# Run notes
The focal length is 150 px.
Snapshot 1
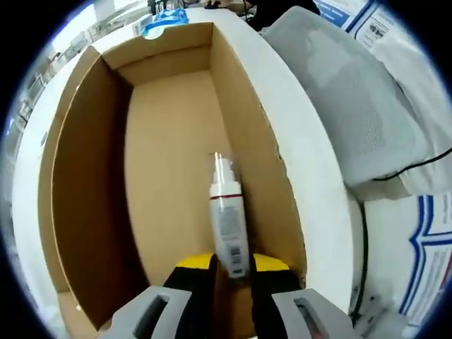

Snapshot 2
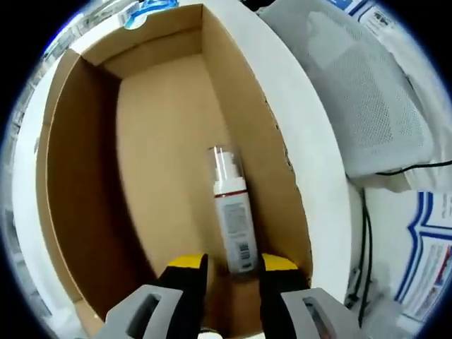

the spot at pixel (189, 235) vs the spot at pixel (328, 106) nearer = spot at pixel (189, 235)
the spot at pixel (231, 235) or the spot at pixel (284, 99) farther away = spot at pixel (284, 99)
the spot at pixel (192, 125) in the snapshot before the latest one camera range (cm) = 15.4
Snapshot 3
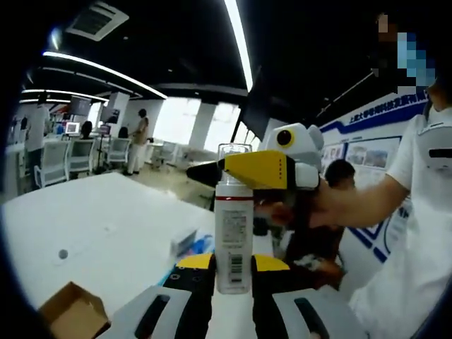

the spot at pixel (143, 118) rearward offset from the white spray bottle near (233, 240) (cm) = 269.4
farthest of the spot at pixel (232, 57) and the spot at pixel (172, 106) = spot at pixel (172, 106)
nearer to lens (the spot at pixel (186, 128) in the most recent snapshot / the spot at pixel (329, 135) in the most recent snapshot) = spot at pixel (329, 135) in the most recent snapshot
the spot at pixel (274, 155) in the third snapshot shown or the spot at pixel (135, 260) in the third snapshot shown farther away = spot at pixel (135, 260) in the third snapshot shown
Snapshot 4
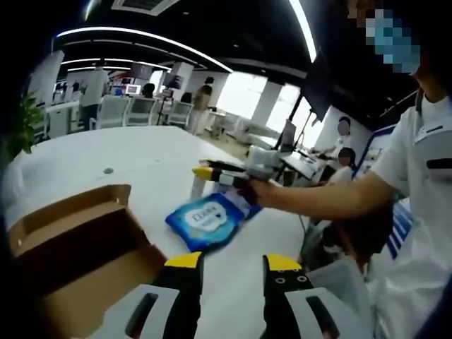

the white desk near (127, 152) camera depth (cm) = 51.7
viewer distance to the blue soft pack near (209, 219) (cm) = 33.3
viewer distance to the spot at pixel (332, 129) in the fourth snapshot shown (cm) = 330.2
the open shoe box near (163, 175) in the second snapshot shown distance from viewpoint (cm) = 13.3
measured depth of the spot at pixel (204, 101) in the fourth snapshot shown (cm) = 304.5
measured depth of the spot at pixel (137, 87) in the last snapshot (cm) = 219.1
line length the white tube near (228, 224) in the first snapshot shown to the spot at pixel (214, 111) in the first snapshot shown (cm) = 12.9
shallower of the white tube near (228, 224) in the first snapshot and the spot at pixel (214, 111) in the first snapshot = white tube near (228, 224) in the first snapshot
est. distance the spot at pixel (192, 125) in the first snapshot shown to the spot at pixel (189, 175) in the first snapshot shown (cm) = 5.8
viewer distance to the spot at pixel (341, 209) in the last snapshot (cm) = 28.1
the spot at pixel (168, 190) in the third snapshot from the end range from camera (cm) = 13.3
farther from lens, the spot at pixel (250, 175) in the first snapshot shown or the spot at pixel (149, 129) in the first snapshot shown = spot at pixel (149, 129) in the first snapshot shown
